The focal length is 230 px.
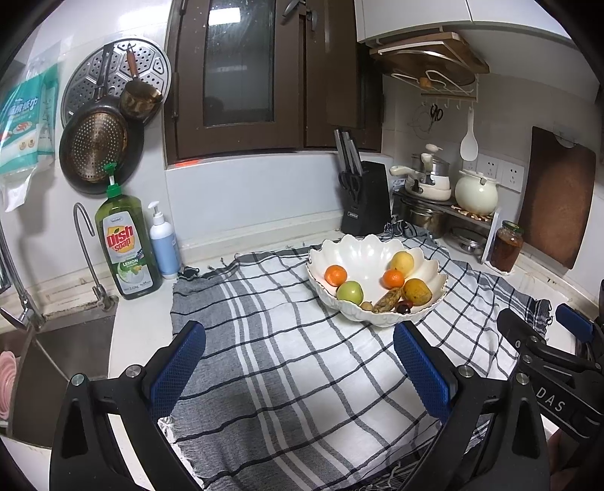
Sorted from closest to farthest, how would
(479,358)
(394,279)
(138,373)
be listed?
(138,373)
(479,358)
(394,279)

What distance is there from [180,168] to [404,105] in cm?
81.2

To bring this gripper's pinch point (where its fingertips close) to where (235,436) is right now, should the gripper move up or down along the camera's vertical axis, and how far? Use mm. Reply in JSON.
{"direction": "down", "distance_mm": 177}

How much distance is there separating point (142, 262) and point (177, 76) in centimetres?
47.3

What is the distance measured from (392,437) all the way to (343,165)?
65.7cm

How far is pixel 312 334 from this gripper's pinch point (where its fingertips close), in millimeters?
257

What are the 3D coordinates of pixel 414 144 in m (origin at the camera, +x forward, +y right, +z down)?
(0.759, 0.453, -0.441)

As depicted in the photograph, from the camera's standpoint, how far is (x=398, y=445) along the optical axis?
0.192 meters

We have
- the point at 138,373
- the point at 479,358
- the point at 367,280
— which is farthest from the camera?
the point at 367,280

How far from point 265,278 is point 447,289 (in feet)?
1.398

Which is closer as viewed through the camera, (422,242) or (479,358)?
(479,358)

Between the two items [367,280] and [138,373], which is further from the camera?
[367,280]

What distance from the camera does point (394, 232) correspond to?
2.355 feet

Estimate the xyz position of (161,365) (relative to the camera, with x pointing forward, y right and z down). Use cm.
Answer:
(6.8, -5.1, 4.0)

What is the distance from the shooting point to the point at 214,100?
0.480 metres

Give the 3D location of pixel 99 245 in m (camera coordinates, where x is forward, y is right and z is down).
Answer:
(0.429, -0.507, -0.029)

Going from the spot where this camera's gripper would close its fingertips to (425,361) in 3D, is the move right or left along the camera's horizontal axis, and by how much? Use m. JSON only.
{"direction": "right", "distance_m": 0.050}

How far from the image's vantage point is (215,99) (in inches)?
18.87

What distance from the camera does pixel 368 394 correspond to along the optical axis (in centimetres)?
26.4

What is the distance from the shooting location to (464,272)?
19.99 inches

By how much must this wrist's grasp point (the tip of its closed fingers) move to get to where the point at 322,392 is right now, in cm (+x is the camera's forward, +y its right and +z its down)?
(14.1, 3.1, 14.7)

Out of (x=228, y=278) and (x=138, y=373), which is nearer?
(x=138, y=373)

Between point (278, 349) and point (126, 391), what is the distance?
0.307 meters

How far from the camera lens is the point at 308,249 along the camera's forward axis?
0.627m

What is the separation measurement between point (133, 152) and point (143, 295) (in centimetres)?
32.5

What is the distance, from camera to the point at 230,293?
46.4cm

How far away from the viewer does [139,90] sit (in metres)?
0.290
